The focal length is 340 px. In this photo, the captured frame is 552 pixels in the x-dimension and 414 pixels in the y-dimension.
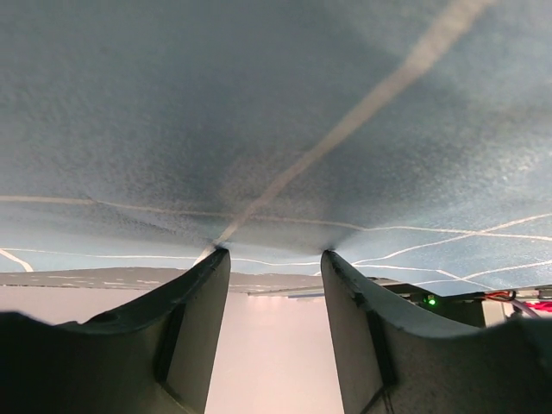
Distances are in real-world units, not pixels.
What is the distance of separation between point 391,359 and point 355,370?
0.027 meters

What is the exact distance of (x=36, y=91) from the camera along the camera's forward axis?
54 millimetres

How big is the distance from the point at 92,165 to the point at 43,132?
0.041ft

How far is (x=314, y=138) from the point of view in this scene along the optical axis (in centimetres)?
6.5

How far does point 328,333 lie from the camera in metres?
0.650

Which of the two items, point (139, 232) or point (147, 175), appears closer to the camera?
point (147, 175)

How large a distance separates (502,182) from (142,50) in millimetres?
85

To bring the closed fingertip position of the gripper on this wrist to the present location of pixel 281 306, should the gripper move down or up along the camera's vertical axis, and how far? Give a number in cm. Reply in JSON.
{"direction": "down", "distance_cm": 15.2}

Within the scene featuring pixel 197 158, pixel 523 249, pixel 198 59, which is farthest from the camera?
pixel 523 249

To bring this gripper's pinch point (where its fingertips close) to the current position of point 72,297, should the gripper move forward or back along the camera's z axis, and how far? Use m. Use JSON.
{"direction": "forward", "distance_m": 0.247}

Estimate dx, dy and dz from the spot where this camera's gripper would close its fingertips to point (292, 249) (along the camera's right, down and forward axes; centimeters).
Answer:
(0.9, -0.2, 0.0)

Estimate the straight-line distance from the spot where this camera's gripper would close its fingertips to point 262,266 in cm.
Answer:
4.2

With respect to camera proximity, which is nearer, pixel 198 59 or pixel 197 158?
pixel 198 59

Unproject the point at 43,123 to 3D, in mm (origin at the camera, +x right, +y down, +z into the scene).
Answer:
(-43, -16, 61)

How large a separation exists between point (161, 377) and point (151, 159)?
0.145 ft

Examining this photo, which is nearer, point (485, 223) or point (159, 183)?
point (159, 183)

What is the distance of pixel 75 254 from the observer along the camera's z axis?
154mm

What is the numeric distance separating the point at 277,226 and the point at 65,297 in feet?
1.259

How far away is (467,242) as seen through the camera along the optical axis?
5.18 inches

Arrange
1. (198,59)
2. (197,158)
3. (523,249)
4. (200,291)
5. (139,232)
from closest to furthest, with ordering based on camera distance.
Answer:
(198,59)
(197,158)
(200,291)
(139,232)
(523,249)

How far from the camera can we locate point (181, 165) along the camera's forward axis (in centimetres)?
7.5

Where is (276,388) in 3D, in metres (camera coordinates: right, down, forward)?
(-0.001, 0.297, 0.556)

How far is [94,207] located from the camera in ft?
0.317

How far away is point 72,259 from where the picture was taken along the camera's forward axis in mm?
163

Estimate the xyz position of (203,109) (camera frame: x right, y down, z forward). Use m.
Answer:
(-0.013, -0.017, 0.058)

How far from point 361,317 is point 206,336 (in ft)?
0.167

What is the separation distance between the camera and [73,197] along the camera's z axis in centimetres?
8.9
